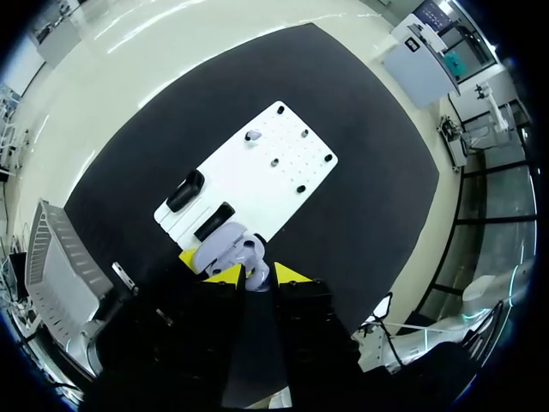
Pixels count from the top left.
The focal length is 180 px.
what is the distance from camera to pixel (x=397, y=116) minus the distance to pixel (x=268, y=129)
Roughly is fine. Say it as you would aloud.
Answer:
eighty millimetres
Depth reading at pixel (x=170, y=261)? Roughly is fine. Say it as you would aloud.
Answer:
two hundred forty-six millimetres
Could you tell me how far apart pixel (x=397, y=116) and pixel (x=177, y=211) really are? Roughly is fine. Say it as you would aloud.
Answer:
five hundred eighty-one millimetres
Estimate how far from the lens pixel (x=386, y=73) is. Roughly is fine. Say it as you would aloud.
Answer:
one thousand ninety-four millimetres
